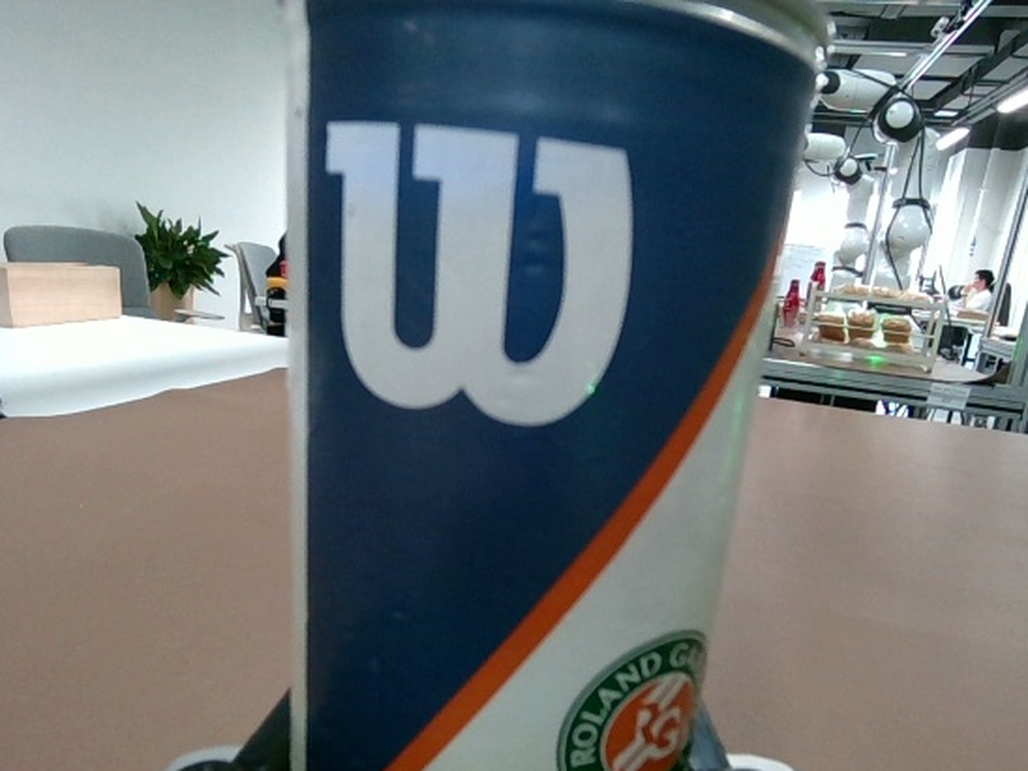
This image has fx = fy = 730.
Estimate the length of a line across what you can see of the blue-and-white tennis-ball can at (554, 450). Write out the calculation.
Actual span ~ 5.6 cm
Edges: (293, 450), (743, 450)
Span in the image = 743 - 293 = 450 px
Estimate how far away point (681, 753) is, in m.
0.10
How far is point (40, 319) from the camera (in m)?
1.18
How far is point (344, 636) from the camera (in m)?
0.09
